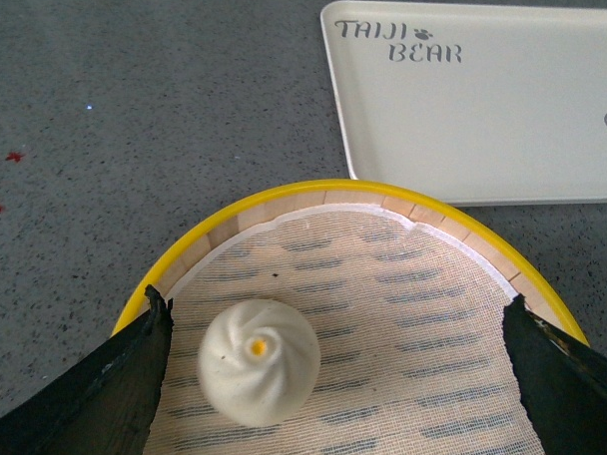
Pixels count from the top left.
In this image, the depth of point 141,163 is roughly 12 in.
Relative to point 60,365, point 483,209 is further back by 3 in.
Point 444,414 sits 8 in from the camera.
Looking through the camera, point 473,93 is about 15 in away.
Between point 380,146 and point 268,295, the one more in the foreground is point 268,295.
